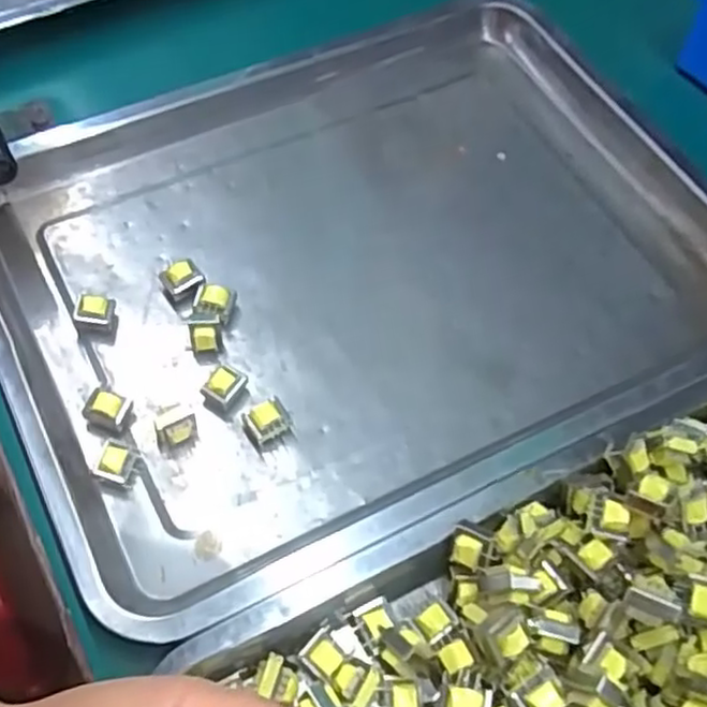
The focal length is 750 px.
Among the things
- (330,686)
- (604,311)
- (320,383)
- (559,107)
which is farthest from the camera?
(559,107)

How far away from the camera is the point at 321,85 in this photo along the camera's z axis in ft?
1.58

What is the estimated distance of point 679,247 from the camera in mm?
452

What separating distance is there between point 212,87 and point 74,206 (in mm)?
110

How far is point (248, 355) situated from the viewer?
0.40 m

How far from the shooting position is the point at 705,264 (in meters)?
0.45

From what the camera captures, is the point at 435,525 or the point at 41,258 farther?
the point at 41,258

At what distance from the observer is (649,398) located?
37.6 centimetres

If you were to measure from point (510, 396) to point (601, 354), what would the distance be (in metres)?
0.06

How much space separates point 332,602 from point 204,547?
6.7 cm

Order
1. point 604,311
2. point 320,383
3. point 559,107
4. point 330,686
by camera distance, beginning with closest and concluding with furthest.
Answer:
1. point 330,686
2. point 320,383
3. point 604,311
4. point 559,107

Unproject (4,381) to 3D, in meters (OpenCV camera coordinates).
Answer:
(-0.168, 0.014, 0.346)

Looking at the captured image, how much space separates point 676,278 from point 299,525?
0.25 metres

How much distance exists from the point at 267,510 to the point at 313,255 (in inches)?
6.07

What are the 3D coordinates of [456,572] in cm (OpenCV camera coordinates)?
(4.4, 9.7, 32.9)

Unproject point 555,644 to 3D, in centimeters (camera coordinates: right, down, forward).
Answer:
(8.0, 11.8, 30.5)

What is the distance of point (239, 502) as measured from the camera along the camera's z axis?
1.158 feet

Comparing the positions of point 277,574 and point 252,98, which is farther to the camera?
point 252,98

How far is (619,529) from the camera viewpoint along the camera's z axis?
32.5 cm

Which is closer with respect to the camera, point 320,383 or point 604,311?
point 320,383

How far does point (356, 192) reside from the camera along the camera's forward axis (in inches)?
18.04

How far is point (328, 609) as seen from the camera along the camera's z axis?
0.32 meters

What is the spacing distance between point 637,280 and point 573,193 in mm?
68
